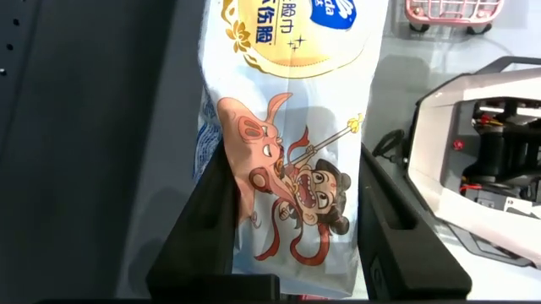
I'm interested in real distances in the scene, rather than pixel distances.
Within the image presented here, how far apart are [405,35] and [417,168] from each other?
519mm

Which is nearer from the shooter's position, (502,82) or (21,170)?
(21,170)

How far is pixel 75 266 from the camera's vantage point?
9.22 inches

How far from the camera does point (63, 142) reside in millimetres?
253

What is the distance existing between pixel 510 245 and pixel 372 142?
1.557 feet

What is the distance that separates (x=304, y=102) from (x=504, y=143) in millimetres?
929

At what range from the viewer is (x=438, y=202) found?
0.788 m

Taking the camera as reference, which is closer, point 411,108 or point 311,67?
point 311,67

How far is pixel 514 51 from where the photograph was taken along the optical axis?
949 millimetres

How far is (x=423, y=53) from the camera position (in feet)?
3.242

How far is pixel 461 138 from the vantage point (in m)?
0.784

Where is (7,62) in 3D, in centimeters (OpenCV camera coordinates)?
(-24.3, -8.5, 25.1)

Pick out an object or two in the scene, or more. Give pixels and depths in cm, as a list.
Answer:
- pack (287, 160): 8.8 cm

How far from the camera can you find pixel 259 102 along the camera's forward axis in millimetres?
89

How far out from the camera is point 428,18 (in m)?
0.915

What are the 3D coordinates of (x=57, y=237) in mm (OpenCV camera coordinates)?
(-189, 72, 240)

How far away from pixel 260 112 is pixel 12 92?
290mm

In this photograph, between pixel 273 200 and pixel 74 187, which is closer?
pixel 273 200
